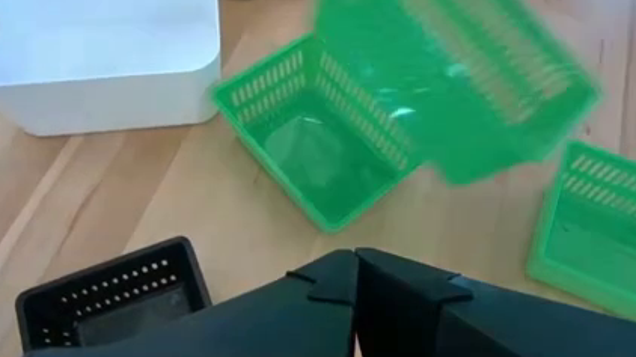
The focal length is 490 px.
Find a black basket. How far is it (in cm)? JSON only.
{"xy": [88, 309], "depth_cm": 34.3}
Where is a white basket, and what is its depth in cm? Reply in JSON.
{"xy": [106, 61], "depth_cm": 46.7}
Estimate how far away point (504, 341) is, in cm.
5.2
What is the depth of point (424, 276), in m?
0.08
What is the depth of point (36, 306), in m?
0.31
